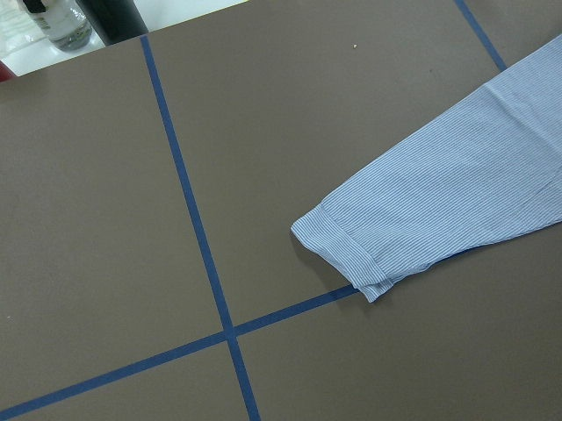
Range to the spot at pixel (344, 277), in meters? About 0.428 meters.
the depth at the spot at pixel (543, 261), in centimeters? I'd say 41.8 centimeters.
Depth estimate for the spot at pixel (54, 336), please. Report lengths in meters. Close to 0.425 meters.
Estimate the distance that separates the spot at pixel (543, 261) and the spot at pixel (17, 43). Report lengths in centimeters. Estimated: 81.7 centimeters.
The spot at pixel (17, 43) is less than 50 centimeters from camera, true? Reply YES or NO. NO
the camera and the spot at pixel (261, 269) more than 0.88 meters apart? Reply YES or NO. NO
